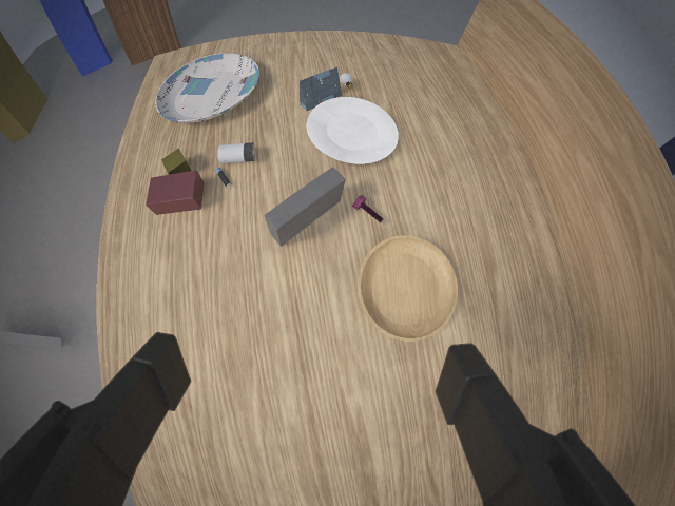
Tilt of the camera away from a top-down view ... 18°
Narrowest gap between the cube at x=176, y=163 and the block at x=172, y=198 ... 0.7 centimeters
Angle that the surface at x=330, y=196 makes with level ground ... 89°
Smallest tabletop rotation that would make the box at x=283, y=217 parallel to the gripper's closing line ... 43°
